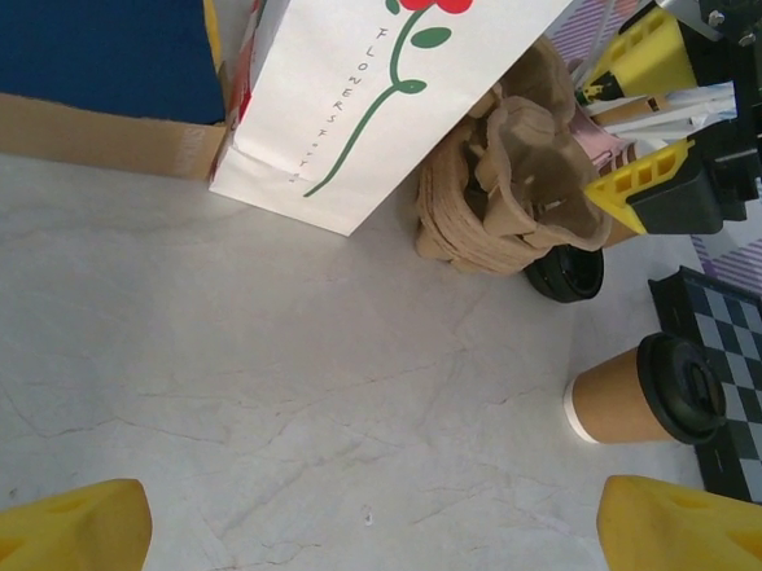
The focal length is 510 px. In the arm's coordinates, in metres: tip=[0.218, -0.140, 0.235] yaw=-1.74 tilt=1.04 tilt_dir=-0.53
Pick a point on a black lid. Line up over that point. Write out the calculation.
Black lid: at (679, 382)
Where the gripper would land: (149, 552)
Error right in the image ~ 0.330 m
Error up in the image ~ 0.114 m
Image right, in the arm's axes = (cos(yaw), sin(yaw)) = (cos(-1.74), sin(-1.74)) = (-0.168, -0.986)
Image up, in the arm's axes = (-sin(yaw), cos(yaw)) = (0.986, -0.168)
Move = error right * image right + error up * image up = 0.330 * (-0.168, -0.986) + 0.114 * (0.986, -0.168) = (0.057, -0.345) m
New position = tip + move = (0.218, -0.140) + (0.057, -0.345) = (0.275, -0.485) m
Distance to move = sqrt(0.057**2 + (-0.345)**2) = 0.350 m
Already lined up (within 0.02 m)? 0.350 >= 0.02, so no
